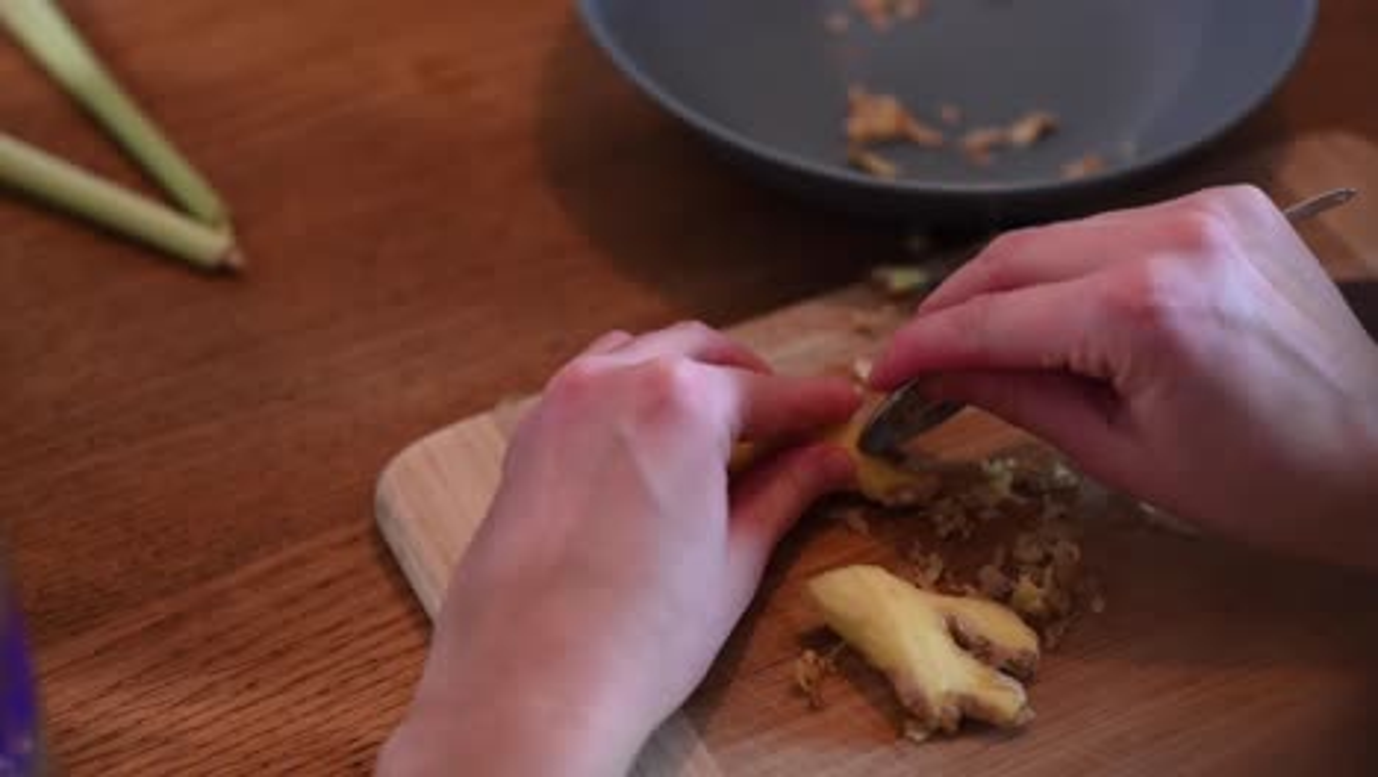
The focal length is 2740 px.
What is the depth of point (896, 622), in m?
0.768
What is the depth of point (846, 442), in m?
0.823
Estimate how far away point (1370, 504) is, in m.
0.767
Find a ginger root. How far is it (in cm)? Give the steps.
Position in the image: (931, 646)
Edge pixels: (811, 581), (1032, 710)
Size in pixels = sqrt((1032 - 811)^2 + (710 - 581)^2) = 256 px
Physical size ≈ 7.2 cm
Distance from the camera = focal length * physical size / size in pixels = 2740 * 7.2 / 256 = 77.1 cm
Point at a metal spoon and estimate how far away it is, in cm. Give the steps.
Position in the image: (934, 413)
Edge pixels: (858, 442), (1352, 189)
Size in pixels = sqrt((1352 - 858)^2 + (442 - 189)^2) = 555 px
Physical size ≈ 16.6 cm
Distance from the camera = focal length * physical size / size in pixels = 2740 * 16.6 / 555 = 82.0 cm
